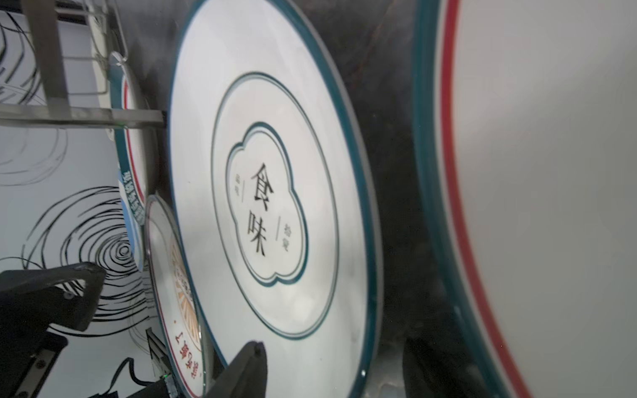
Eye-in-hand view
**I'd like the distance from the camera to the spot at pixel [294, 131].
[1] 5.9 cm
[2] 1.5 cm
[3] 2.9 cm
[4] 11.7 cm**
4

**I'd like to know which is nearer the camera: the spot at pixel [152, 336] or the spot at pixel [236, 145].
[1] the spot at pixel [236, 145]
[2] the spot at pixel [152, 336]**
1

**Given the spot at pixel [75, 371] and the spot at pixel [209, 250], return the one farther from the camera.
[1] the spot at pixel [75, 371]
[2] the spot at pixel [209, 250]**
1

**Can you tell if the spot at pixel [614, 42] is closer to the camera than the spot at pixel [428, 262]?
[1] No
[2] Yes**
2

**Roughly how far is the spot at pixel [75, 371] from the spot at pixel [209, 250] in the actual scene?
[1] 66.8 cm
[2] 40.5 cm**
1

